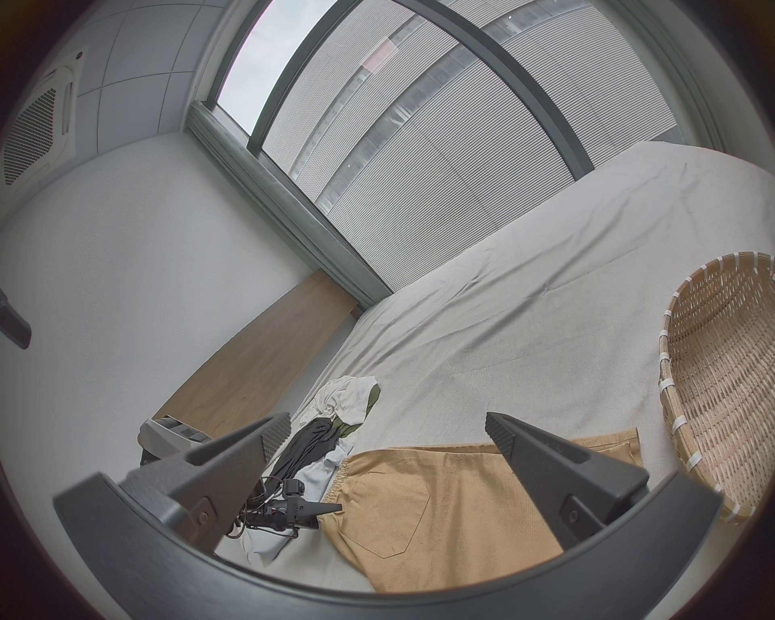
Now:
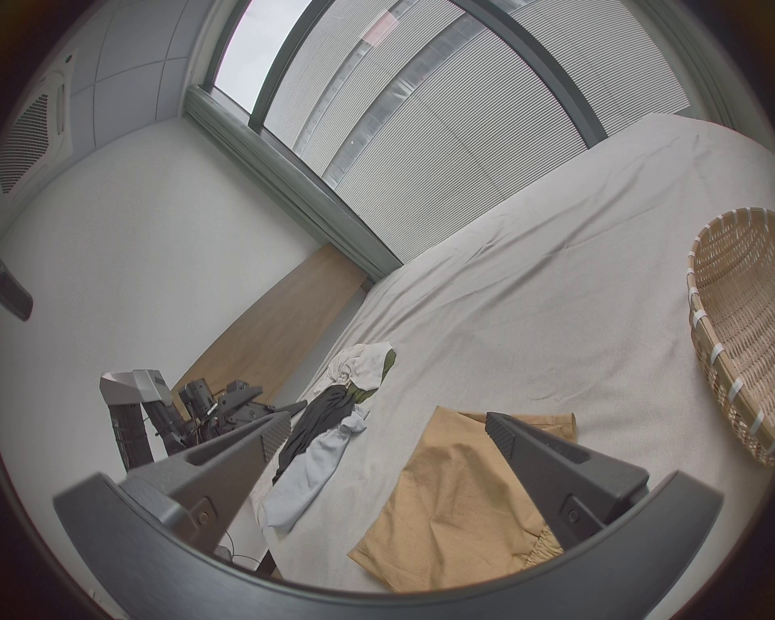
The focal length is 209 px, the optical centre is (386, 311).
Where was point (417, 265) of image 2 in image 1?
[405, 296]
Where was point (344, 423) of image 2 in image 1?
[328, 457]
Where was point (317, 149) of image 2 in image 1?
[314, 172]
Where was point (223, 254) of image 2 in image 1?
[215, 276]
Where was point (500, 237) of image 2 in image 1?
[486, 273]
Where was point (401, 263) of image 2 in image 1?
[390, 291]
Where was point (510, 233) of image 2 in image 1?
[495, 270]
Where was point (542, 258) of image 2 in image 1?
[524, 300]
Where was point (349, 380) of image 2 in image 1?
[334, 413]
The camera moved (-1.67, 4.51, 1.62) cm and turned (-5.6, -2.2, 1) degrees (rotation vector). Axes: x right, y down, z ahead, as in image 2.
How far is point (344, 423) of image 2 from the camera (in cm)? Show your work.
Same point in image 1: (328, 457)
Lens distortion: too large to triangulate
Depth ≈ 45.4 cm
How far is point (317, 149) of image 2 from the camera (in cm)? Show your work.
Same point in image 1: (314, 172)
Lens distortion: too large to triangulate
Depth ≈ 116.4 cm
